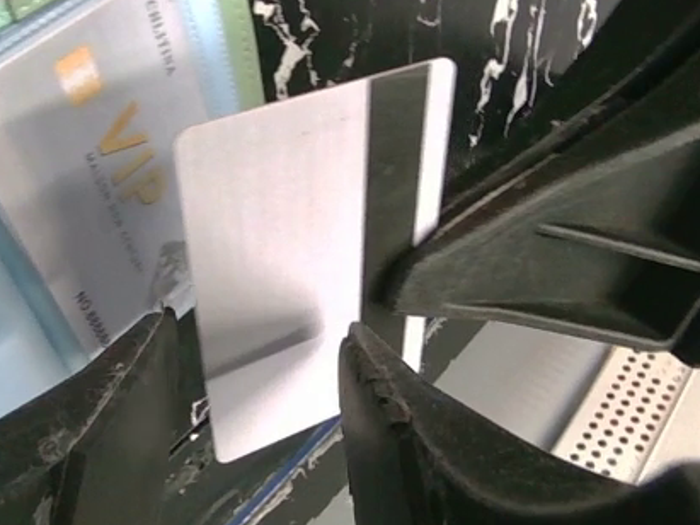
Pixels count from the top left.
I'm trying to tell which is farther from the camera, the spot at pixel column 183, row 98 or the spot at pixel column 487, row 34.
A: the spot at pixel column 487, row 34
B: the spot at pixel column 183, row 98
A

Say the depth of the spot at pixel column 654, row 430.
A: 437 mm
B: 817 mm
B

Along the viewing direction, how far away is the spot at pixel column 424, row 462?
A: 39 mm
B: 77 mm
B

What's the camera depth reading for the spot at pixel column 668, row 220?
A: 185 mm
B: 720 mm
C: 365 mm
A

